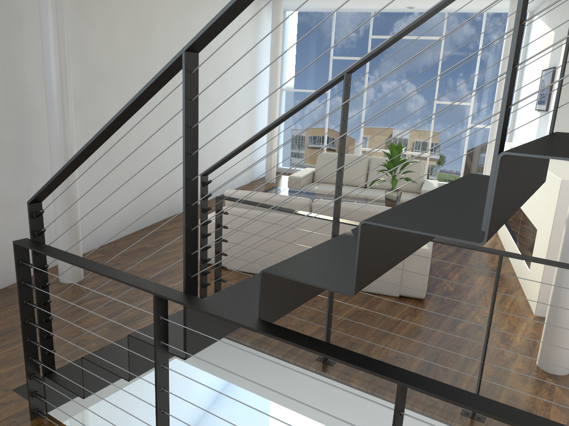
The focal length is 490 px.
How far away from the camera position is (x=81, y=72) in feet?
11.3

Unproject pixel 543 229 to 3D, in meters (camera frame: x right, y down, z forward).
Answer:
(1.61, 0.02, 3.06)

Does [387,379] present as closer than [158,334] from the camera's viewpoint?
Yes

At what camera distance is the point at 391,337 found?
2646mm

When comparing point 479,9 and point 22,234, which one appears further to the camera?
point 479,9

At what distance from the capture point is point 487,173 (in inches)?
239

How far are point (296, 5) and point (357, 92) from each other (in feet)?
4.90

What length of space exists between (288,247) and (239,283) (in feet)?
5.95

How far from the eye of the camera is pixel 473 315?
9.73 ft

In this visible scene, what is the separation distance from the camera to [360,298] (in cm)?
313

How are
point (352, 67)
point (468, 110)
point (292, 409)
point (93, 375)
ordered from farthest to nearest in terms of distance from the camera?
point (468, 110) → point (292, 409) → point (352, 67) → point (93, 375)

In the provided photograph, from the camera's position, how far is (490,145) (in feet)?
19.7

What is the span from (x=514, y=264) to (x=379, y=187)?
210 centimetres

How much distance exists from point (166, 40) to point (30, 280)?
3254 millimetres

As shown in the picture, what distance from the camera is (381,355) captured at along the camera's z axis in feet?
8.05

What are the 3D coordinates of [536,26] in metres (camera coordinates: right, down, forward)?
(3.08, -2.43, 6.01)

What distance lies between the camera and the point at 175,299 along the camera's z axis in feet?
4.21

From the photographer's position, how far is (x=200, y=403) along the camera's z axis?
19.8 feet

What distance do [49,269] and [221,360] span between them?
1511 millimetres

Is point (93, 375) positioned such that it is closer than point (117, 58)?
Yes

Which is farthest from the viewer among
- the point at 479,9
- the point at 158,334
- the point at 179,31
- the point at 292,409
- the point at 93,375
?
the point at 479,9

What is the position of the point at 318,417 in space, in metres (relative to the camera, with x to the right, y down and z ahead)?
(0.16, 0.92, 2.35)

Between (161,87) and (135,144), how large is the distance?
302 centimetres
